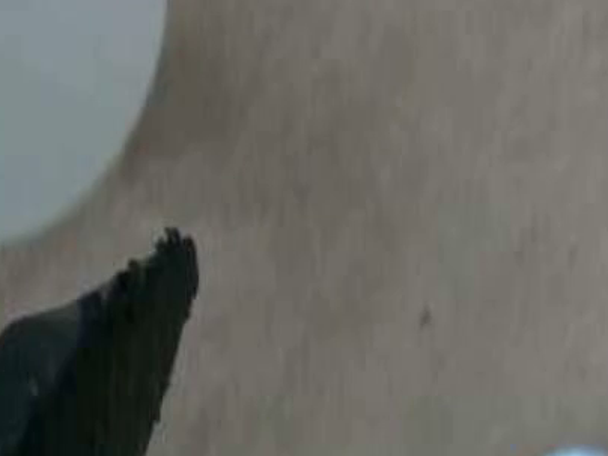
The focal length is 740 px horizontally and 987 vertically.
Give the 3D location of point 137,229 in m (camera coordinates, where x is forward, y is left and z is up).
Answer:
(0.509, 0.105, -0.001)

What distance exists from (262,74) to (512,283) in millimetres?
207

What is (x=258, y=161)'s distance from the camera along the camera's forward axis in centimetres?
50.4

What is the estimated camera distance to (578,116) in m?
0.456

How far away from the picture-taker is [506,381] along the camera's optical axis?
416mm

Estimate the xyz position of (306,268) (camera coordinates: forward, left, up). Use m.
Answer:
(0.471, -0.004, -0.019)

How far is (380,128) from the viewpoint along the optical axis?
48.9 cm

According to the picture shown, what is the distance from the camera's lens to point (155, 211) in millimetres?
511

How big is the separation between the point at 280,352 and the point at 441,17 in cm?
20.5

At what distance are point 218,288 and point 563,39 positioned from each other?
25.9 cm

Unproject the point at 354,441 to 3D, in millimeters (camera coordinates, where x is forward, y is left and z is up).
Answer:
(429, -31, -94)

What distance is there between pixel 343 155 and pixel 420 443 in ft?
0.503

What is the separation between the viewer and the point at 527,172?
453 millimetres

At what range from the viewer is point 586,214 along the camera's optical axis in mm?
435

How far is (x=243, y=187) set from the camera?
50.1cm

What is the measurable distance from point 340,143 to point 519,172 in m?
0.119

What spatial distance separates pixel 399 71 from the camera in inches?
19.63
